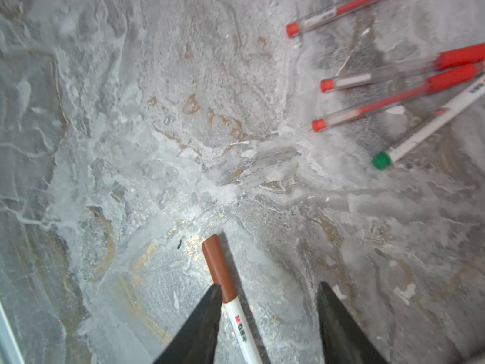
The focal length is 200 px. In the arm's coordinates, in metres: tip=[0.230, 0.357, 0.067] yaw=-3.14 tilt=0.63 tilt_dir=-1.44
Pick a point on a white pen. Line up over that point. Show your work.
White pen: at (463, 100)
Where the gripper would land: (278, 267)
Gap right in the picture ≈ 0.130 m
Gap up in the picture ≈ 0.111 m
Picture right, in the arm's axes = (cos(yaw), sin(yaw)) = (cos(-3.14), sin(-3.14)) = (-1.000, -0.002)
Picture up, in the arm's axes = (-sin(yaw), cos(yaw)) = (0.002, -1.000)
Move = gap right × picture right + gap up × picture up = 0.130 × (-1.000, -0.002) + 0.111 × (0.002, -1.000) = (-0.130, -0.111) m
Goal = tip + move = (0.230, 0.357) + (-0.130, -0.111) = (0.100, 0.246) m
Length of the move = √((-0.130)² + (-0.111)²) = 0.171 m
Lined up to begin with (within 0.02 m)? 0.171 ≥ 0.02, so no
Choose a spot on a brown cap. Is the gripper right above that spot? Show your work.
Brown cap: at (210, 245)
Where the gripper would land: (278, 267)
Gap right in the picture ≈ -0.047 m
Gap up in the picture ≈ 0.015 m
Picture right, in the arm's axes = (cos(yaw), sin(yaw)) = (cos(-3.14), sin(-3.14)) = (-1.000, -0.002)
Picture up, in the arm's axes = (-sin(yaw), cos(yaw)) = (0.002, -1.000)
Move = gap right × picture right + gap up × picture up = -0.047 × (-1.000, -0.002) + 0.015 × (0.002, -1.000) = (0.047, -0.015) m
Goal = tip + move = (0.230, 0.357) + (0.047, -0.015) = (0.277, 0.342) m
Length of the move = √(0.047² + (-0.015)²) = 0.049 m
Lined up (within 0.02 m)? 0.049 ≥ 0.02, so no
